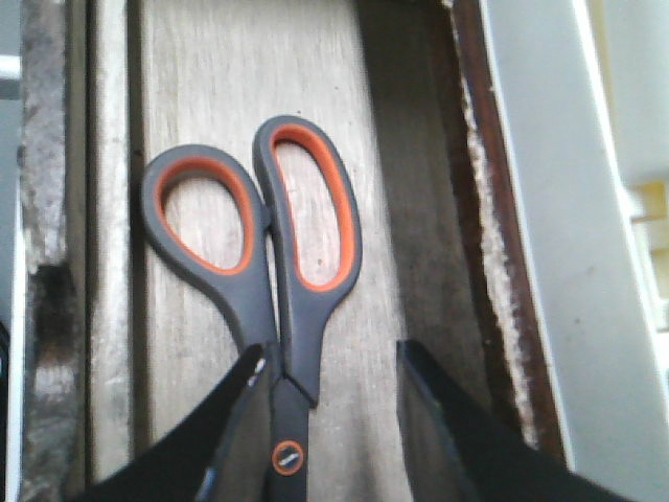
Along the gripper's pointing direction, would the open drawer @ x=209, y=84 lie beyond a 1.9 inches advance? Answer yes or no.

yes

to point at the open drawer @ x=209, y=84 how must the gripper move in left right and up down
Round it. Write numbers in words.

left two inches / up two inches

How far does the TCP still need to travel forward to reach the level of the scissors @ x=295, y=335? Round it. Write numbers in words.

two inches

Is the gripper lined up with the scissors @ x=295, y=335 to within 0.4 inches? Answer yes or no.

no

